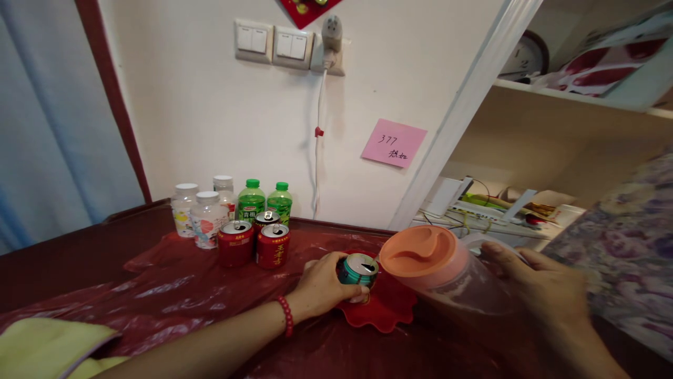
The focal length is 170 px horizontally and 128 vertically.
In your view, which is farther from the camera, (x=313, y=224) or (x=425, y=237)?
(x=313, y=224)

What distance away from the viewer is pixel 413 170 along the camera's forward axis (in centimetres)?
49.3

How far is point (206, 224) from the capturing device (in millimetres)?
360

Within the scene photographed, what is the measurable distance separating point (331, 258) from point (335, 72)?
52.9 cm

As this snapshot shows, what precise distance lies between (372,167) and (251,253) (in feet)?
1.389

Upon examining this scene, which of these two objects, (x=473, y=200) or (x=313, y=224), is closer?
(x=313, y=224)

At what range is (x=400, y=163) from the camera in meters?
0.482

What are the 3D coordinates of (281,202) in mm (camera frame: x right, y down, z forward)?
(-145, 50, 481)

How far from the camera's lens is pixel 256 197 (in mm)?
467

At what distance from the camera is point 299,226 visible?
540 millimetres

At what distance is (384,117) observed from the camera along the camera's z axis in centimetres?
43.4

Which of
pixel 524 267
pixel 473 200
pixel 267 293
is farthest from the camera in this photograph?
pixel 473 200

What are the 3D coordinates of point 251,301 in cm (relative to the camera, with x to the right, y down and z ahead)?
(-13.8, 25.6, 28.7)

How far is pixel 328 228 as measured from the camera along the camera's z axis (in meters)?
0.551

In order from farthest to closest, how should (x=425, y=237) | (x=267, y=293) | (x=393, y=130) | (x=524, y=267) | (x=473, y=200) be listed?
(x=473, y=200)
(x=393, y=130)
(x=267, y=293)
(x=425, y=237)
(x=524, y=267)

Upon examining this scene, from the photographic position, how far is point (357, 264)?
302 millimetres

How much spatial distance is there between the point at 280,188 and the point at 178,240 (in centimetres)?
30.0

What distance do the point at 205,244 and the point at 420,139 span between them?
0.645 m

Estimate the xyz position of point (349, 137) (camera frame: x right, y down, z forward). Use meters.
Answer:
(0.052, -0.189, 0.461)

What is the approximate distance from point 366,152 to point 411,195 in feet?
0.761

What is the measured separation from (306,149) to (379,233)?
43.6cm

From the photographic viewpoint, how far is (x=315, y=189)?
52.8cm
